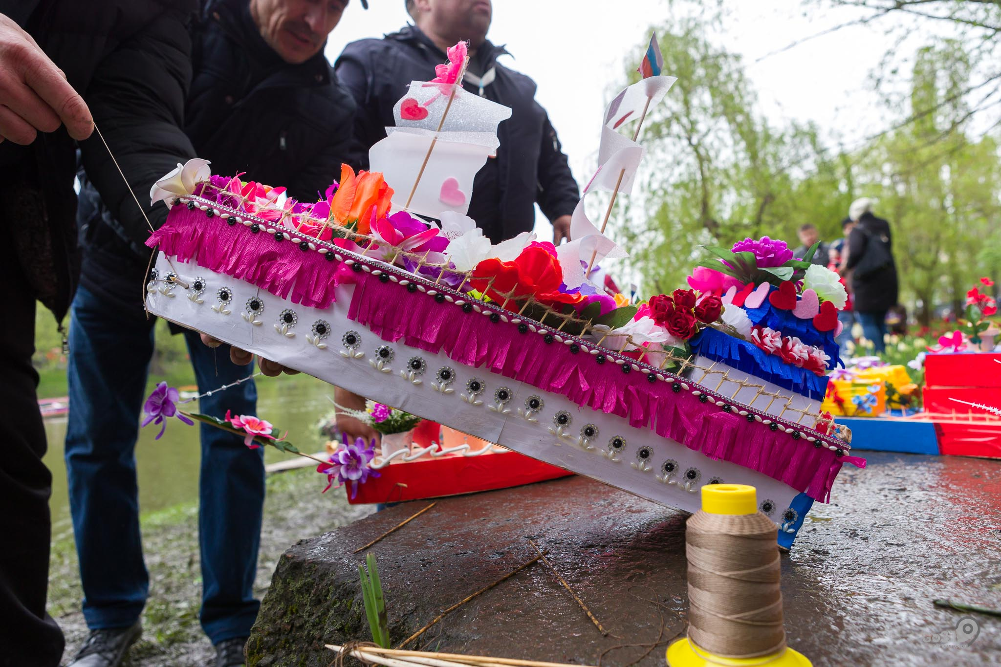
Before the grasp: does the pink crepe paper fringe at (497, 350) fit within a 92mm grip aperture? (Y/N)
Y
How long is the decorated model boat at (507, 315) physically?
About 812mm, I think.
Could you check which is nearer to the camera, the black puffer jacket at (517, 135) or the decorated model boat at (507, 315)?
the decorated model boat
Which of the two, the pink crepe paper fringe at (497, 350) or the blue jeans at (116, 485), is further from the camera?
The farther one is the blue jeans.
